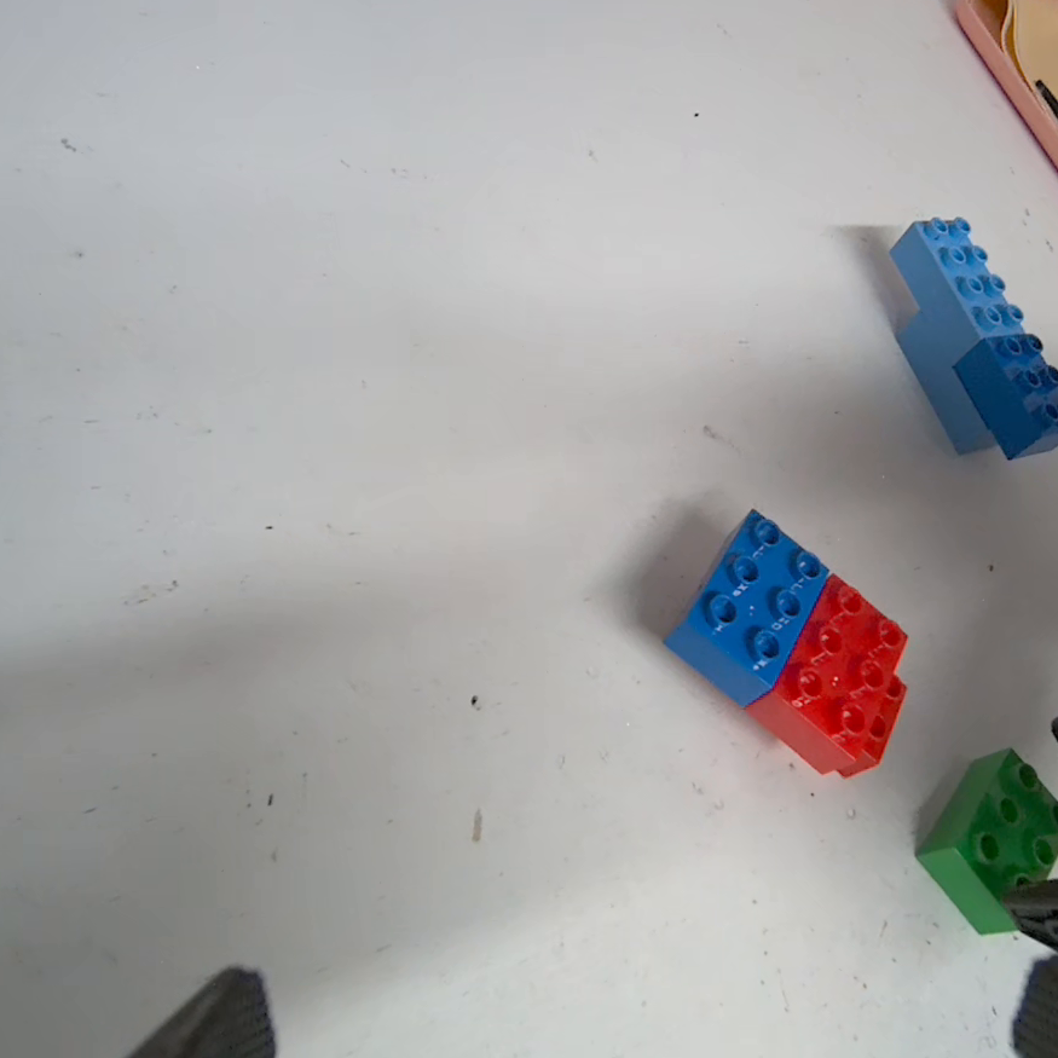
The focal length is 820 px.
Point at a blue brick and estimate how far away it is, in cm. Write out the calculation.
Position in the image: (751, 607)
Edge pixels: (708, 679), (794, 543)
Size in pixels = √((794 - 708)² + (679 - 543)²) = 161 px
True size ≈ 5.0 cm
Distance from the camera = focal length · true size / size in pixels = 820 · 5.0 / 161 = 25.5 cm
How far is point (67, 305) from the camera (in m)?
0.247
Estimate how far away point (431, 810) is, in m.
0.225
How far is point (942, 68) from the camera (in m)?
0.544
